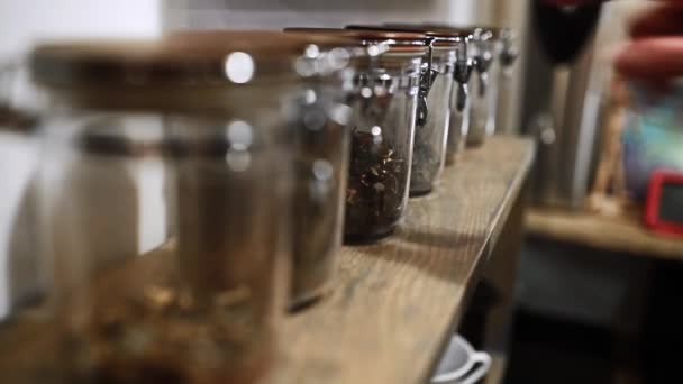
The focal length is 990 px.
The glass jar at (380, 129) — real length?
Roughly 160mm.
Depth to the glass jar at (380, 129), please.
I'd say 766mm.
